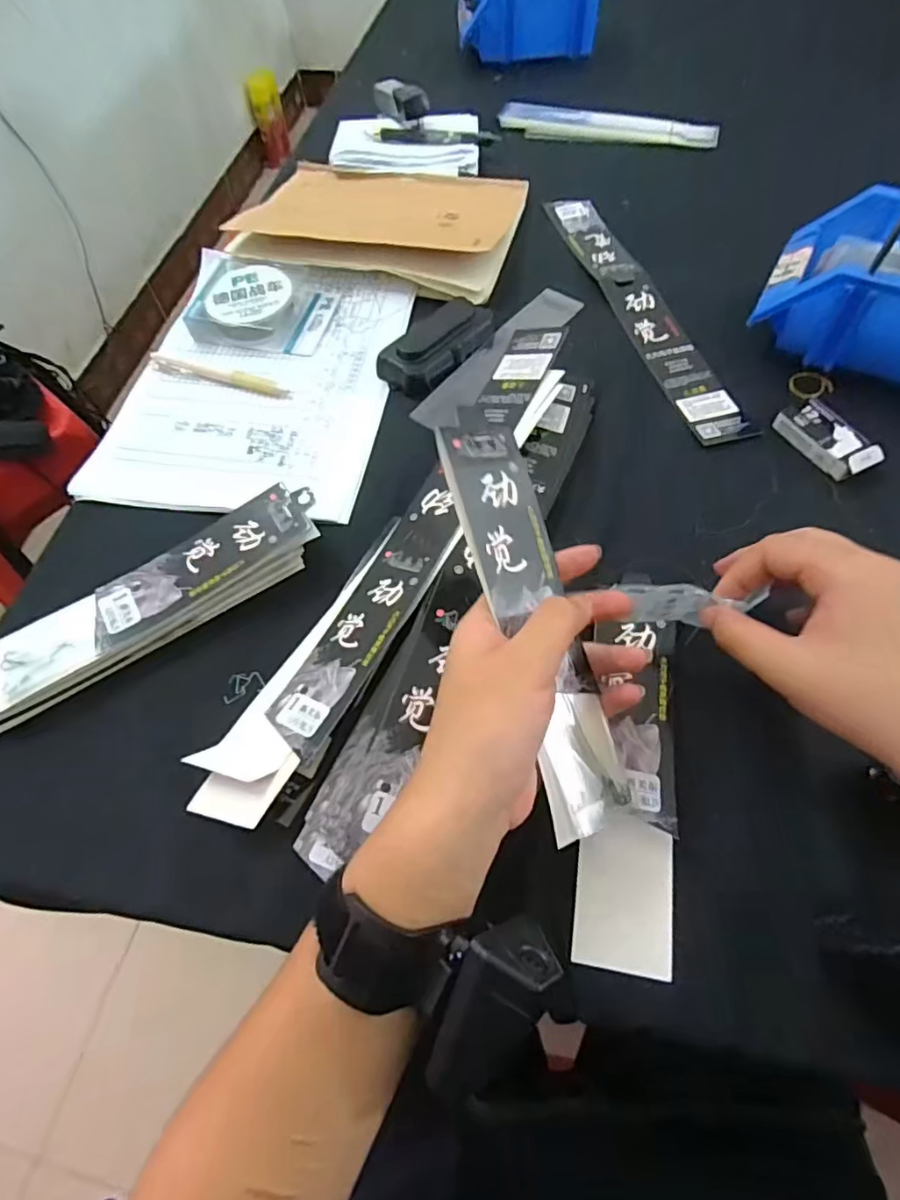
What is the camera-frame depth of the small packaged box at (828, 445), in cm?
41.8
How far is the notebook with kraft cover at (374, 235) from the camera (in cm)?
56.6
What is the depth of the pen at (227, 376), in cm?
48.3
